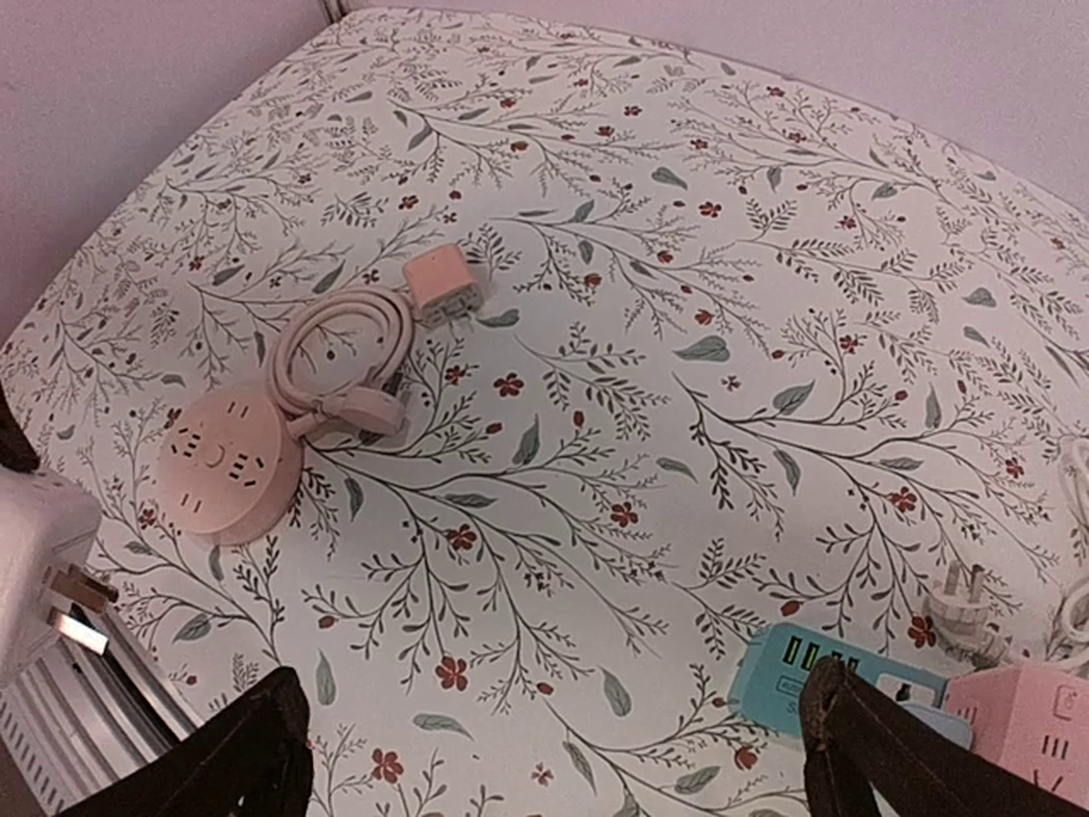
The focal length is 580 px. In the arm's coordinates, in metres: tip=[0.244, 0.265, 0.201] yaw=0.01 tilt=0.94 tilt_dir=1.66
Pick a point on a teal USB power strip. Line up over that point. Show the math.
Teal USB power strip: pixel (780, 656)
Where the gripper would land: (598, 699)
Offset right in the image ≈ 0.084 m
Offset up in the image ≈ 0.012 m
Image right, in the arm's axes = (cos(yaw), sin(yaw)) = (cos(0.01), sin(0.01)) = (1.000, 0.010)
Image up, in the arm's axes = (-sin(yaw), cos(yaw)) = (-0.010, 1.000)
Move = offset right * image right + offset up * image up = 0.084 * (1.000, 0.010) + 0.012 * (-0.010, 1.000) = (0.084, 0.013) m
Goal = tip + move = (0.244, 0.265) + (0.084, 0.013) = (0.328, 0.278) m
Distance to move = sqrt(0.084^2 + 0.013^2) = 0.085 m
Lined up already (within 0.02 m)? 0.085 >= 0.02, so no
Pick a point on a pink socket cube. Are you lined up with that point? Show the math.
Pink socket cube: pixel (444, 288)
Where the gripper would land: (598, 699)
Offset right in the image ≈ -0.082 m
Offset up in the image ≈ 0.239 m
Image right, in the arm's axes = (cos(yaw), sin(yaw)) = (cos(0.01), sin(0.01)) = (1.000, 0.010)
Image up, in the arm's axes = (-sin(yaw), cos(yaw)) = (-0.010, 1.000)
Move = offset right * image right + offset up * image up = -0.082 * (1.000, 0.010) + 0.239 * (-0.010, 1.000) = (-0.084, 0.238) m
Goal = tip + move = (0.244, 0.265) + (-0.084, 0.238) = (0.160, 0.503) m
Distance to move = sqrt((-0.084)^2 + 0.238^2) = 0.252 m
Lined up (within 0.02 m)? 0.252 >= 0.02, so no
